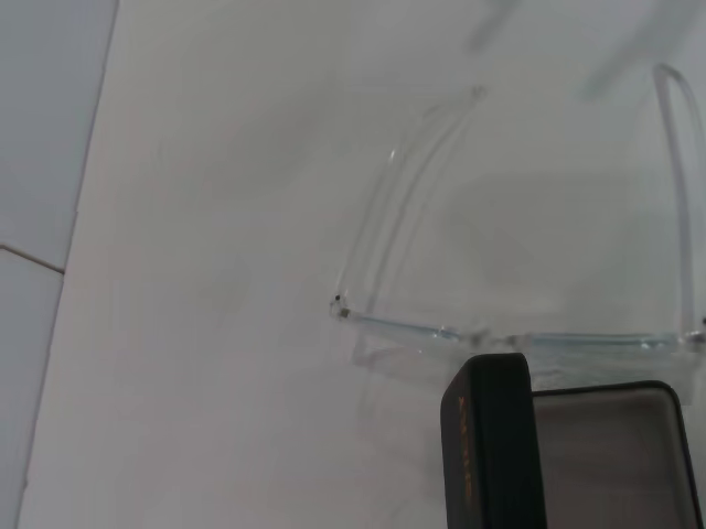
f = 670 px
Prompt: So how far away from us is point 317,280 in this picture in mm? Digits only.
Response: 411

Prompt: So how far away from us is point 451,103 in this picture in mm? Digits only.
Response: 405

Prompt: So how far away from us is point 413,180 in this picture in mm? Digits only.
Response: 401

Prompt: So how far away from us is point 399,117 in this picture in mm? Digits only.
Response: 416

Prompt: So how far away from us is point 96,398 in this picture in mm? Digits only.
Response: 461

